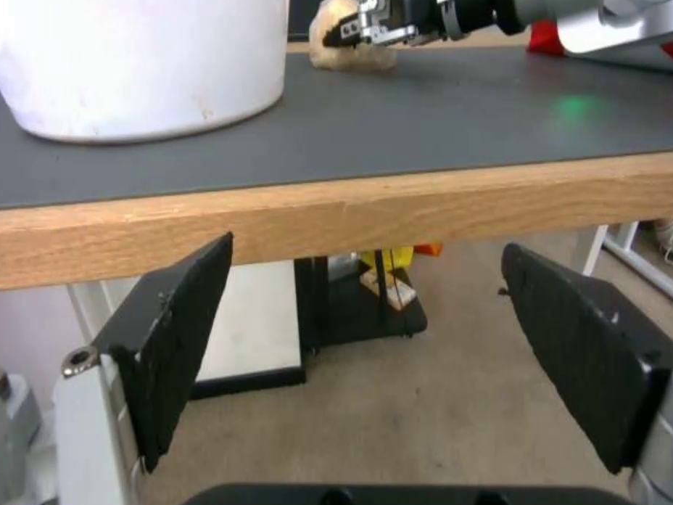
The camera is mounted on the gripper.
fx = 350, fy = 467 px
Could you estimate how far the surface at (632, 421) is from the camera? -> 74 mm
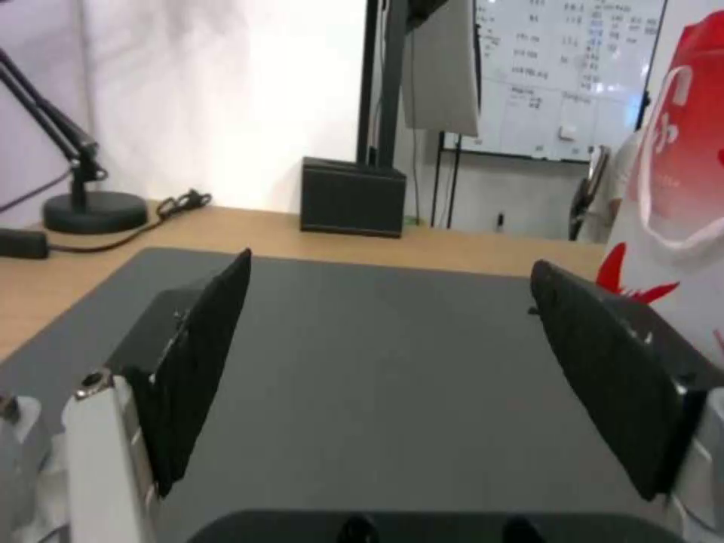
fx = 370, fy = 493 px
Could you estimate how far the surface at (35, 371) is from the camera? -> 296 mm
